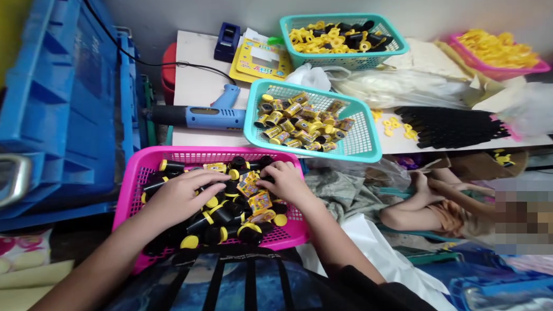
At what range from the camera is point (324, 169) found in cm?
73.6

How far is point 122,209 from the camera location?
0.238 m

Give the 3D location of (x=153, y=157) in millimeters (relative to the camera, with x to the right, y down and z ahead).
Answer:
(-249, 6, 302)

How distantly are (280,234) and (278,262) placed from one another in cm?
15.4

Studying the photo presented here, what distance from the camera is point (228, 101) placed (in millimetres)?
423

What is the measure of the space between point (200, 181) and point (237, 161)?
0.155m

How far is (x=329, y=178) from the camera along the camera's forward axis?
0.714 m

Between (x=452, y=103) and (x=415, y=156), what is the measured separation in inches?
11.99

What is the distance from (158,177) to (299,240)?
1.084ft

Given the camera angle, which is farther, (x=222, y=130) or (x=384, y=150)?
(x=384, y=150)

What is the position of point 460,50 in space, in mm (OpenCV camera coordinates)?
(676, -525, 714)

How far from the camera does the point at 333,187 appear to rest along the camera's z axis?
66.2 cm

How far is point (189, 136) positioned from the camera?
15.23 inches

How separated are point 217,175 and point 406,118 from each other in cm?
79.3

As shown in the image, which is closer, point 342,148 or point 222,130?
point 222,130

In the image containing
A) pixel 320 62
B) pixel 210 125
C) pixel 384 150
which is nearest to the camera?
pixel 210 125

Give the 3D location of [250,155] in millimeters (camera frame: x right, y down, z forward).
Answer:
(-65, 1, 397)

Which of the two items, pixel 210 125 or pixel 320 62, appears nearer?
pixel 210 125

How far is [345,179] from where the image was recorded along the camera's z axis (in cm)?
69.4

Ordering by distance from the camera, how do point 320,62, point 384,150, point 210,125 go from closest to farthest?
point 210,125 → point 320,62 → point 384,150

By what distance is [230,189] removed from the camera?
364mm

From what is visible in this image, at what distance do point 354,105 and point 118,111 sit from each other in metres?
0.637

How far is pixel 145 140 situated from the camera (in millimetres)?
534
